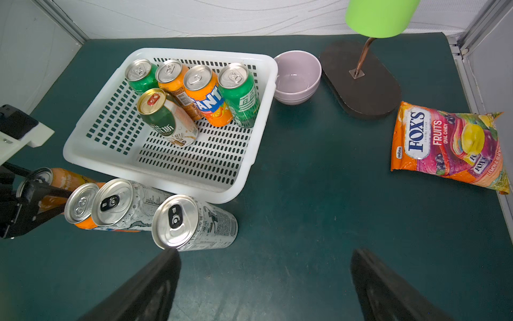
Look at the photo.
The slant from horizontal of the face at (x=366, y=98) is 2°.
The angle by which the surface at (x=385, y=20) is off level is 73°.
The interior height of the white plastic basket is 110 millimeters.
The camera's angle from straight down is 27°.
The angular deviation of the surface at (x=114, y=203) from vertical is 83°.
